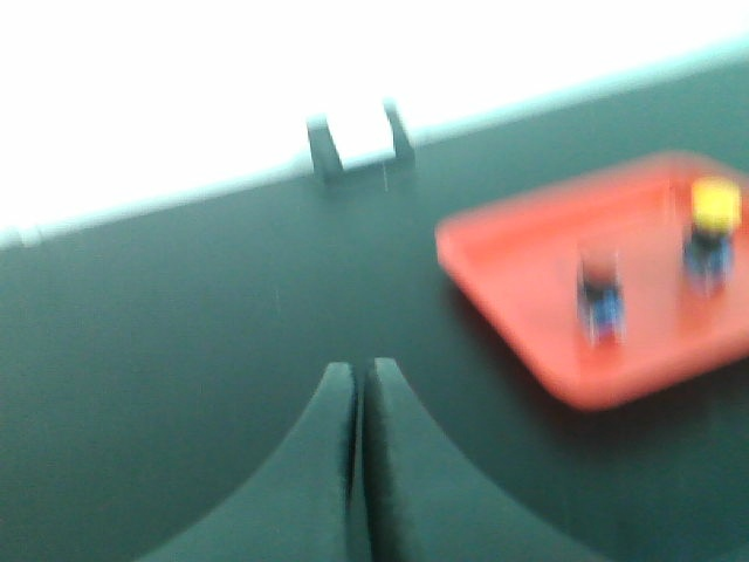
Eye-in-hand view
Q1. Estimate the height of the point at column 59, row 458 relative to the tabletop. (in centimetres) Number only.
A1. 0.0

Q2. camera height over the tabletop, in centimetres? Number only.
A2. 35.0

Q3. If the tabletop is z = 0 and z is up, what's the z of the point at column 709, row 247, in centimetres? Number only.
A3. 4.5

